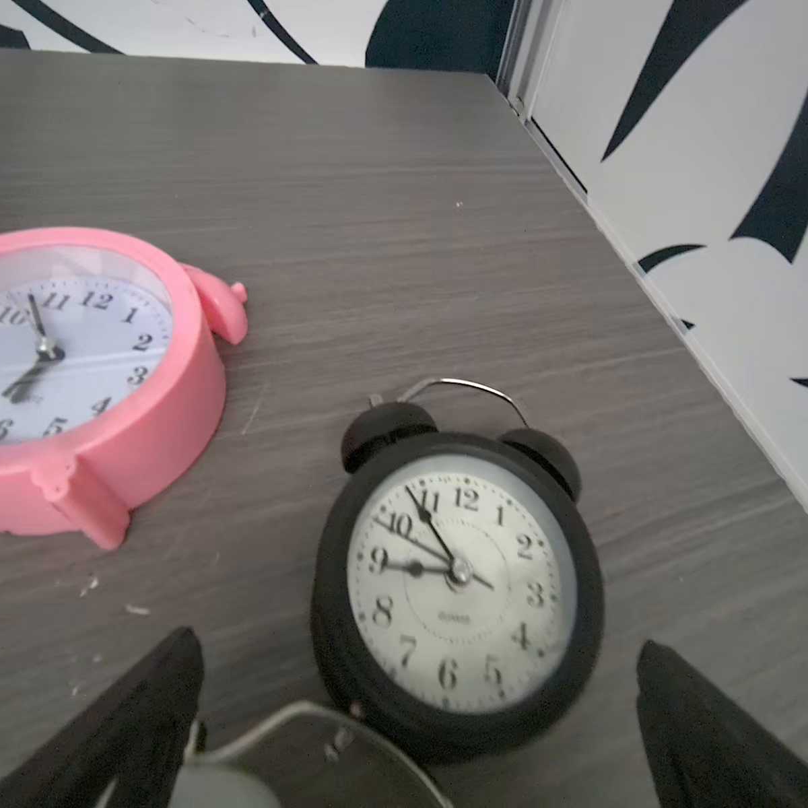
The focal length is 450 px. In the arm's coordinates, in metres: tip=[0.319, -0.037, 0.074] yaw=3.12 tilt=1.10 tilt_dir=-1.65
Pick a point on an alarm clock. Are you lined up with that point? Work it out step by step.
Alarm clock: pixel (459, 596)
Going straight down, the gripper lands at: (422, 682)
Error right in the picture ≈ 0.010 m
Error up in the picture ≈ 0.020 m
Picture right, in the arm's axes = (cos(yaw), sin(yaw)) = (cos(3.12), sin(3.12)) = (-1.000, 0.022)
Picture up, in the arm's axes = (-sin(yaw), cos(yaw)) = (-0.022, -1.000)
Move = error right · picture right + error up · picture up = 0.010 · (-1.000, 0.022) + 0.020 · (-0.022, -1.000) = (-0.010, -0.020) m
New position = tip + move = (0.319, -0.037) + (-0.010, -0.020) = (0.309, -0.057) m
Length of the move = √((-0.010)² + (-0.020)²) = 0.022 m
Lined up (within 0.02 m)? 0.022 ≥ 0.02, so no
